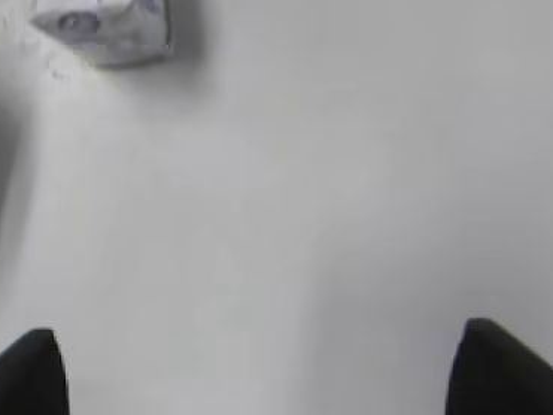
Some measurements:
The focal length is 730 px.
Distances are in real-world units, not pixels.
<question>How much distance lies between the point at (503, 138) and the point at (388, 276), point to point? Reply in plain English.</question>
<answer>Around 0.09 m.</answer>
<question>Where along the depth axis is the point at (503, 138), counting from the camera? Reply in plain English.</question>
<answer>Looks like 0.36 m.</answer>
<question>So how far away from us is the point at (349, 15) in this picture? Reply in plain English.</question>
<answer>The camera is 0.36 m from the point at (349, 15).</answer>
<question>What is the distance between the camera and the point at (388, 276)? Reply in plain English.</question>
<answer>I'd say 0.36 m.</answer>
<question>Find the distance between the point at (512, 196) and the camera. Reply in plain English.</question>
<answer>That's 0.36 m.</answer>
